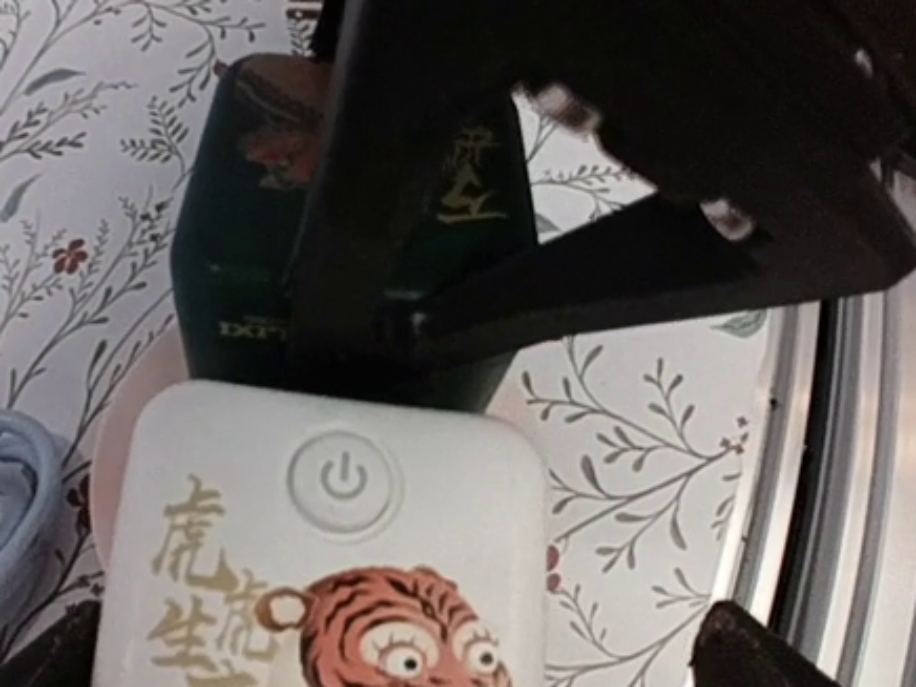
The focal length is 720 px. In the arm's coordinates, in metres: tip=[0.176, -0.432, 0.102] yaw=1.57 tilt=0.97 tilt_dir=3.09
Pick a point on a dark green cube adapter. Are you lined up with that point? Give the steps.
Dark green cube adapter: at (240, 215)
Going straight down, the gripper lands at: (407, 654)
Error right in the image ≈ -0.026 m
Error up in the image ≈ 0.059 m
Image right, in the arm's axes = (cos(yaw), sin(yaw)) = (cos(1.57), sin(1.57)) = (0.001, 1.000)
Image up, in the arm's axes = (-sin(yaw), cos(yaw)) = (-1.000, 0.001)
Move = error right * image right + error up * image up = -0.026 * (0.001, 1.000) + 0.059 * (-1.000, 0.001) = (-0.059, -0.026) m
Goal = tip + move = (0.176, -0.432) + (-0.059, -0.026) = (0.117, -0.458) m
Distance to move = sqrt((-0.059)^2 + (-0.026)^2) = 0.064 m
Lined up (within 0.02 m)? 0.064 >= 0.02, so no
